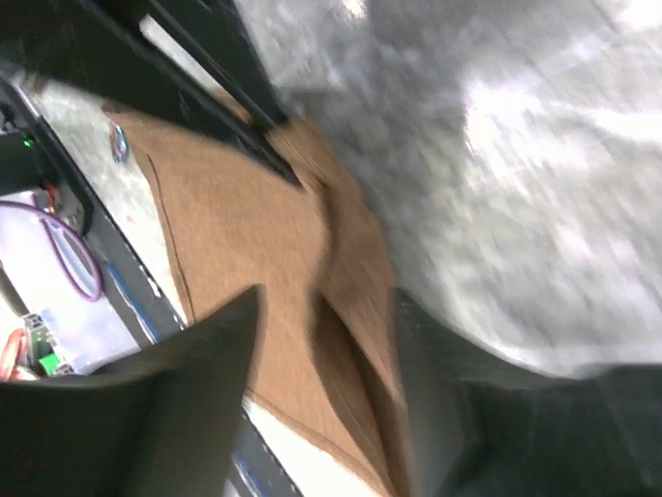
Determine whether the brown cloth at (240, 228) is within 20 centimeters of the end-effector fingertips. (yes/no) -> Yes
